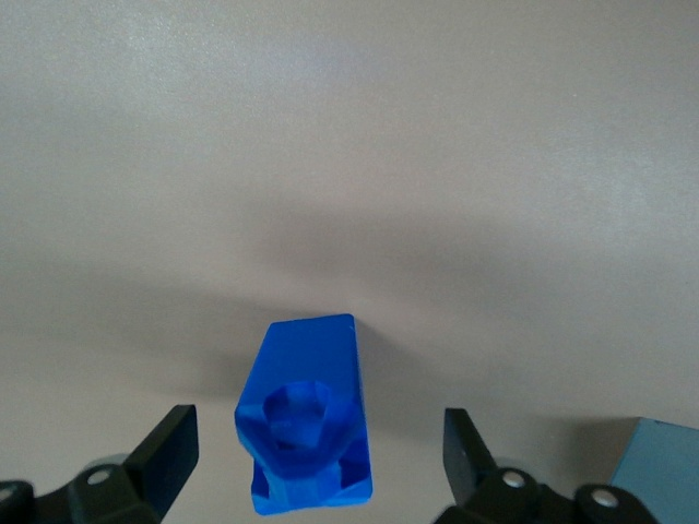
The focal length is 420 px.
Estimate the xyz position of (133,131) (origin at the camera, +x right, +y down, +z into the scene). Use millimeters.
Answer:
(-104, -62, 198)

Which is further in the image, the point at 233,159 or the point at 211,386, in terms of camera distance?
the point at 211,386

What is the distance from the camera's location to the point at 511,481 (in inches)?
3.79

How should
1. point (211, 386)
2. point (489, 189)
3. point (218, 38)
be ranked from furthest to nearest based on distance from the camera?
point (211, 386)
point (489, 189)
point (218, 38)

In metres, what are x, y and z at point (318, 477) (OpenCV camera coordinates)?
(-0.012, 0.072, 0.139)

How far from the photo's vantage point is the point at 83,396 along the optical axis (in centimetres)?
23.1

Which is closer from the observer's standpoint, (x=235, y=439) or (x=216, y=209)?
(x=216, y=209)

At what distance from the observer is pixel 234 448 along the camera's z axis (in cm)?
24.3

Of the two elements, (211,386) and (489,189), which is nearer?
(489,189)

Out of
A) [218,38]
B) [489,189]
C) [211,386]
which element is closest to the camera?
[218,38]

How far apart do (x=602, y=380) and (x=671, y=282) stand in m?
0.066

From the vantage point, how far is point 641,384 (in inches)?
9.59

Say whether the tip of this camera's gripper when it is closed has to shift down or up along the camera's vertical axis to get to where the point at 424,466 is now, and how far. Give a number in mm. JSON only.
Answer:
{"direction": "down", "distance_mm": 70}

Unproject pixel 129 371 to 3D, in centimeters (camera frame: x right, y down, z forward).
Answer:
(-12.3, 6.0, 22.8)

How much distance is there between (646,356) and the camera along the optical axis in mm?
239

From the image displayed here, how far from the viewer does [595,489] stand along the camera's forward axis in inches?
3.69

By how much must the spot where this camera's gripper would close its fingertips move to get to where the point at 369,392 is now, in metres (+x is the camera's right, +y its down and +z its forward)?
(0.018, 0.020, 0.083)

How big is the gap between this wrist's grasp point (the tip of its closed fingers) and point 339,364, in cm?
2.4

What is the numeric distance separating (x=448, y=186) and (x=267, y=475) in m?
0.151

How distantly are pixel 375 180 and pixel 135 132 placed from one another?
116mm

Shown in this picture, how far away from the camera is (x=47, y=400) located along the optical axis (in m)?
0.230

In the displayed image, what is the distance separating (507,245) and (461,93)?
8.0 cm

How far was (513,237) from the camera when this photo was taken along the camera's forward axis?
21.9cm

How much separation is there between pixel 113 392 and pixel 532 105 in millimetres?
266

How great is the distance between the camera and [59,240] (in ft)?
0.685

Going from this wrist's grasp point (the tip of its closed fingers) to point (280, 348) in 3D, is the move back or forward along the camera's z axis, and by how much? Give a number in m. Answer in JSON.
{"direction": "forward", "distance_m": 0.039}

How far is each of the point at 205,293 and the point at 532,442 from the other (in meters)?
0.208
